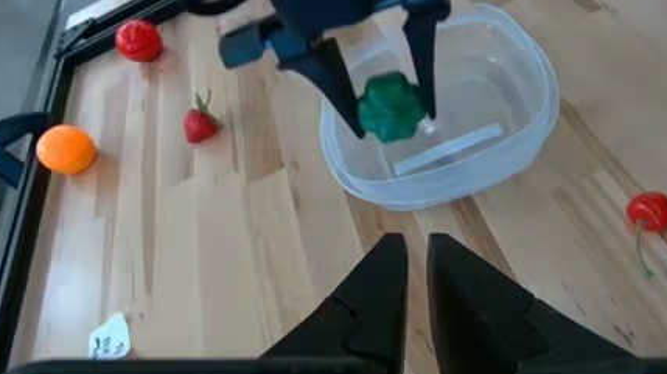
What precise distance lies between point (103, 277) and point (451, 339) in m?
0.436

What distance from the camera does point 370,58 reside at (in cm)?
44.3

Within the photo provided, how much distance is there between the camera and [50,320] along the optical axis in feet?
1.483

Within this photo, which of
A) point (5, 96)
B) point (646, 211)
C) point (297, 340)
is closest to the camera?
point (297, 340)

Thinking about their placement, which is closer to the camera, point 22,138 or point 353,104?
point 353,104

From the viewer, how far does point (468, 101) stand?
40.1 centimetres

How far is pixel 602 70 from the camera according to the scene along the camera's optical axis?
36.5cm

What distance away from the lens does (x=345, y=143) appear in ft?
1.273

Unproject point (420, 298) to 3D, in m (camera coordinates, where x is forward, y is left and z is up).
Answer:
(0.326, -0.057, -0.073)

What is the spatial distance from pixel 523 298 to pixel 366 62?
0.393m

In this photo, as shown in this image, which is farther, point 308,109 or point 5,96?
point 5,96

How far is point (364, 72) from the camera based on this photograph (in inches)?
17.50

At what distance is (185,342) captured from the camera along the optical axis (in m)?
0.381

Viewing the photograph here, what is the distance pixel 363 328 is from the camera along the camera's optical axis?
0.066m

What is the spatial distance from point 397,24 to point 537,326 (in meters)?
0.478

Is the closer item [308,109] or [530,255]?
[530,255]

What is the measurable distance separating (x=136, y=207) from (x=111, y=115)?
0.176 metres

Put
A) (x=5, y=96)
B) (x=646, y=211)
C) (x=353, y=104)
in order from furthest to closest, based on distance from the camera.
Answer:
(x=5, y=96)
(x=353, y=104)
(x=646, y=211)

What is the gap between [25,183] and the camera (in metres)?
0.571

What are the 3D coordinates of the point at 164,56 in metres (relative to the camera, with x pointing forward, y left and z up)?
(0.654, 0.213, 0.166)

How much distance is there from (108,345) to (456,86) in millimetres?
346

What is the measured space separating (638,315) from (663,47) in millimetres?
215

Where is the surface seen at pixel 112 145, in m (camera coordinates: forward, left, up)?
(0.578, 0.242, 0.047)
